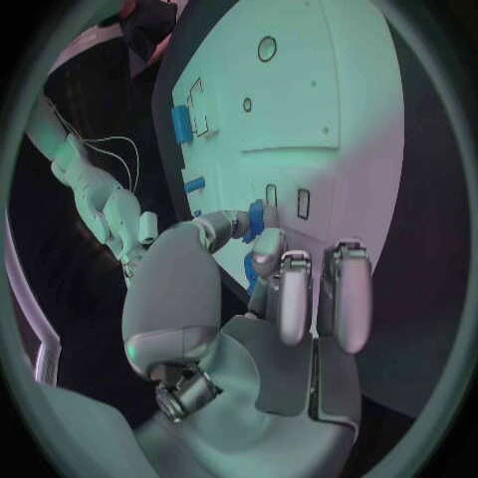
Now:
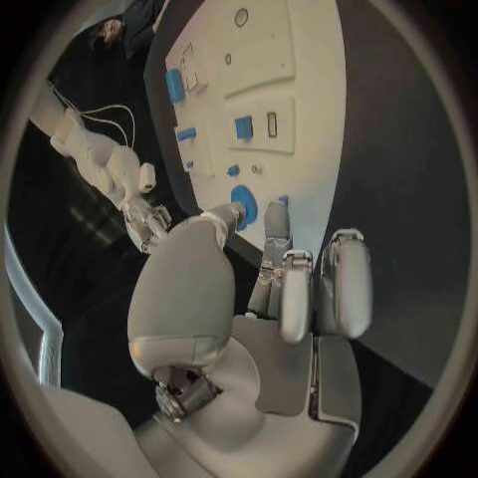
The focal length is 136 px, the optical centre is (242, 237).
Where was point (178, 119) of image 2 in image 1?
[186, 163]
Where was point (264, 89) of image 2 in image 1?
[295, 154]
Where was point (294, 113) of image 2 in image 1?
[333, 195]
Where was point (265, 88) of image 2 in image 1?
[297, 153]
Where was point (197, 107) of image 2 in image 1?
[207, 155]
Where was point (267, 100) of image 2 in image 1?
[299, 170]
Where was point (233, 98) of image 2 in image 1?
[252, 156]
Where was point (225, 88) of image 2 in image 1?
[242, 142]
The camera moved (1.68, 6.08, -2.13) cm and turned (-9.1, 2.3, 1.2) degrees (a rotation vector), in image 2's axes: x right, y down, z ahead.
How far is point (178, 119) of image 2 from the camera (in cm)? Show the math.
In image 1: (186, 163)
Lens distortion: too large to triangulate
Depth by eye ≈ 27.3 cm
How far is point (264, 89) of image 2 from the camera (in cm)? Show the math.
In image 1: (295, 154)
Lens distortion: too large to triangulate
Depth by eye ≈ 12.0 cm
